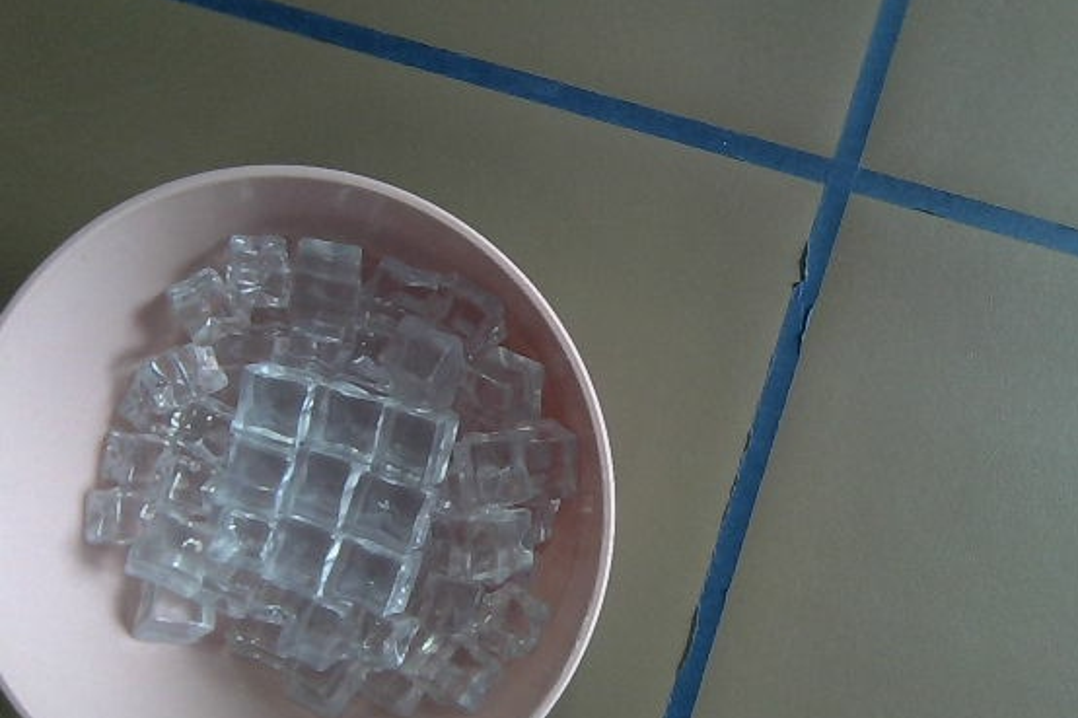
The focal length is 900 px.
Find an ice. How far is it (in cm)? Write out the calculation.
Location: (166, 615)
Opposite edges: (135, 609), (213, 625)
Apparent size = sqrt((213 - 135)**2 + (625 - 609)**2) = 80 px
Physical size ~ 2.7 cm
Depth = focal length * physical size / apparent size = 900 * 2.7 / 80 = 30.4 cm
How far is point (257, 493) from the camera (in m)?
0.310
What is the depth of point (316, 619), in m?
0.313
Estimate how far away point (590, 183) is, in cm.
35.4
